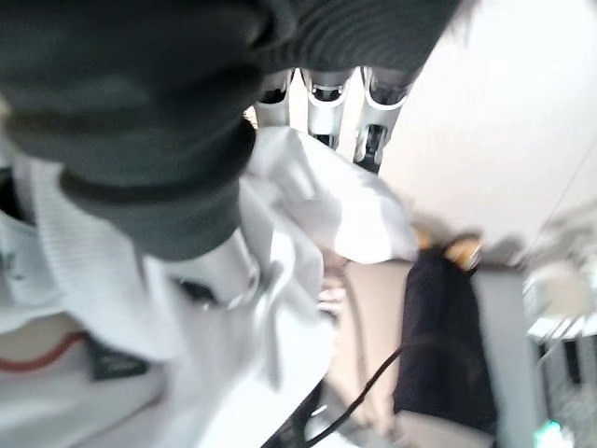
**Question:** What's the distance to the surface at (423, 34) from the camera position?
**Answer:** 2.7 in

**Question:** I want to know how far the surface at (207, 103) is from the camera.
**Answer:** 2.5 in

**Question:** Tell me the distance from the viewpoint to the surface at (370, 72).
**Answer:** 4.3 in

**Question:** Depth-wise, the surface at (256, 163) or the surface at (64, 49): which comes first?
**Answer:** the surface at (64, 49)

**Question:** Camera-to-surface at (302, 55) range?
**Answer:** 2.8 in

